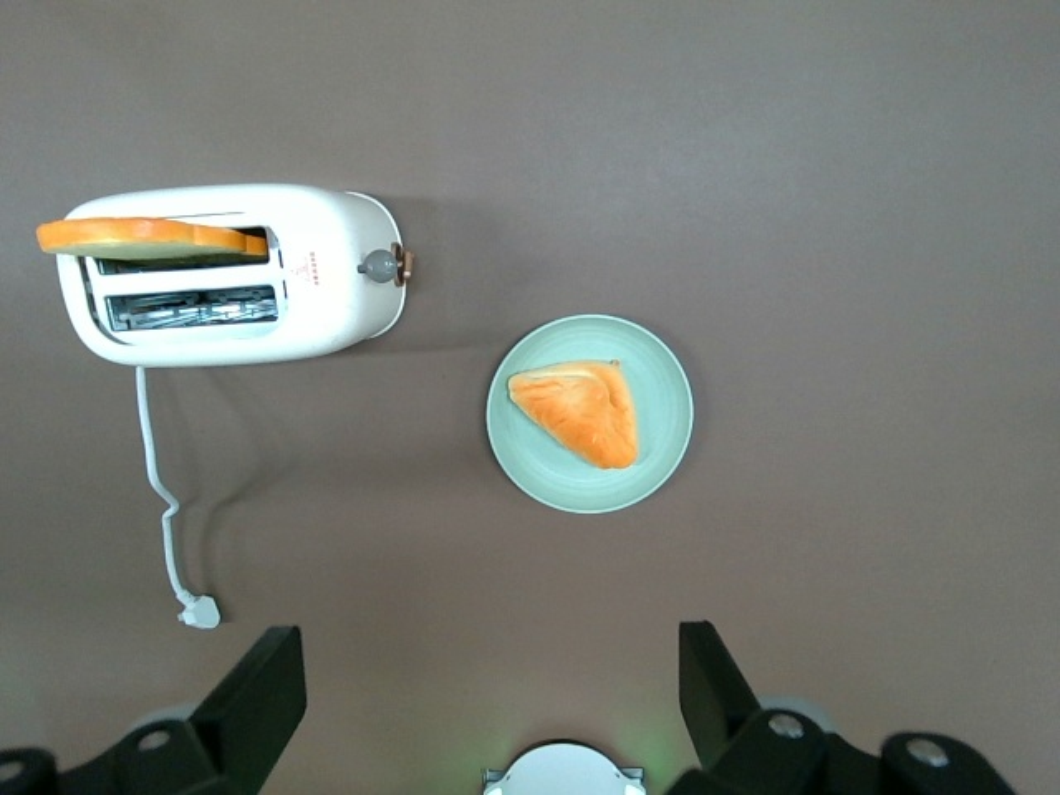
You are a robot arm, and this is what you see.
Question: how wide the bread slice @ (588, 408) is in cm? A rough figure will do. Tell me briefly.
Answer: Somewhere near 10 centimeters.

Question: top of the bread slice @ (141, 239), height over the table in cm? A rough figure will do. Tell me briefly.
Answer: It reaches 24 centimeters.

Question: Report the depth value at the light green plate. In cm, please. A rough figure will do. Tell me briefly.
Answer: It's about 65 centimeters away.

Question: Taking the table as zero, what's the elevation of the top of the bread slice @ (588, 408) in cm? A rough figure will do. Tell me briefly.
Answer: It reaches 4 centimeters.

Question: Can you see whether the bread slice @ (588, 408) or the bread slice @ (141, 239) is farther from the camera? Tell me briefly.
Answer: The bread slice @ (588, 408) lies farther out.

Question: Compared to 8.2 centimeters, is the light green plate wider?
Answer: yes

